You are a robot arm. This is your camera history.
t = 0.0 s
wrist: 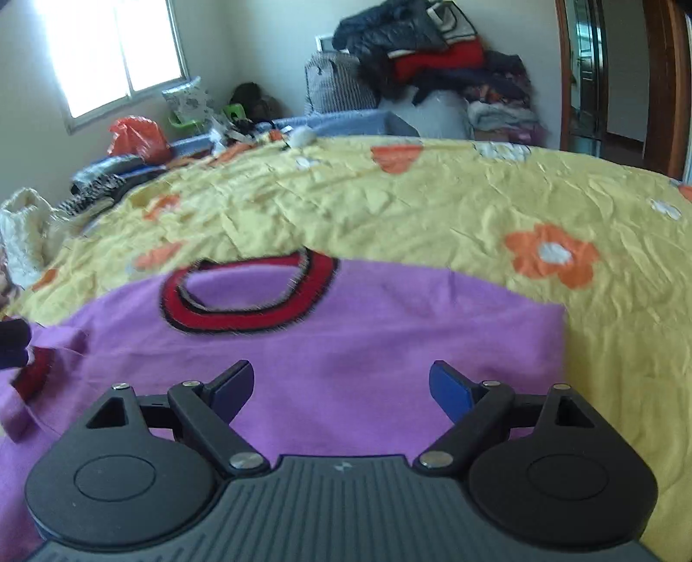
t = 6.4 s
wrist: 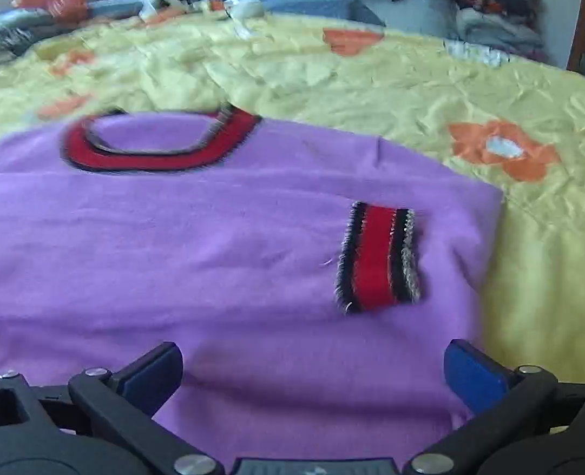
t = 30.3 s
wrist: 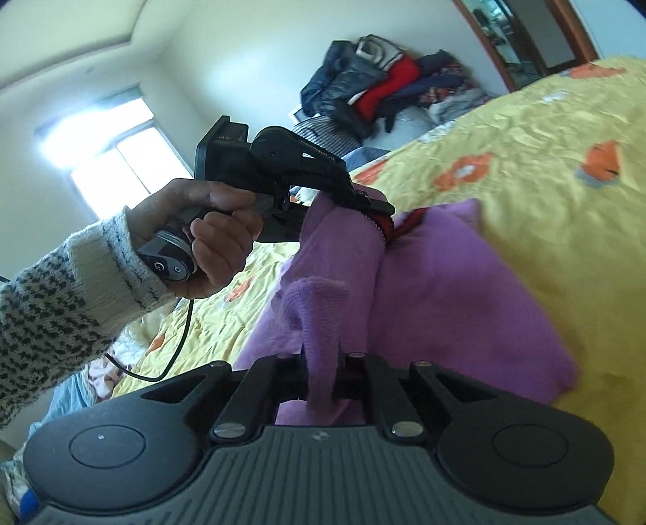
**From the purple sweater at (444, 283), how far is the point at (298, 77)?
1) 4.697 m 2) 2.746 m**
2

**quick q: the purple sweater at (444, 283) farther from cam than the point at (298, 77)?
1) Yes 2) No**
2

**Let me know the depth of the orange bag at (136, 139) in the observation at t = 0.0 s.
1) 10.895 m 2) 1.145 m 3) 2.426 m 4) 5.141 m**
2

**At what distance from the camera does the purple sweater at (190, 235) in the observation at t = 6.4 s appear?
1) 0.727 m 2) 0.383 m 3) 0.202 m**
3

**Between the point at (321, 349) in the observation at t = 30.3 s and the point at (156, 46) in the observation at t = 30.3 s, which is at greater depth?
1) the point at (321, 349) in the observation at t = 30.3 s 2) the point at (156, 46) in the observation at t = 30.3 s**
2

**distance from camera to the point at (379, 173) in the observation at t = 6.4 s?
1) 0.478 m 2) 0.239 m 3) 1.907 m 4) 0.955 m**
2

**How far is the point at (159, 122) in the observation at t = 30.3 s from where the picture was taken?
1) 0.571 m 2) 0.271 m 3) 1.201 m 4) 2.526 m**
4

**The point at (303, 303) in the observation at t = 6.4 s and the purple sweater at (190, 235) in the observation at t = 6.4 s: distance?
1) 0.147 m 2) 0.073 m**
2

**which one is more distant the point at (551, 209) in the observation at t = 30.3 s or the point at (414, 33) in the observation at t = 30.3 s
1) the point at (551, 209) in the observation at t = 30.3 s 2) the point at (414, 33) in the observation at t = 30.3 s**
2

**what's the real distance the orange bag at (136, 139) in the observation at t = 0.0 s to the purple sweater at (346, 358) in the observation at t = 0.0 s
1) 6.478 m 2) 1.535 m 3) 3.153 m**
2

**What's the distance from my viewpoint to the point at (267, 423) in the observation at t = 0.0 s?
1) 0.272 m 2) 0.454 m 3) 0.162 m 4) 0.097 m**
3

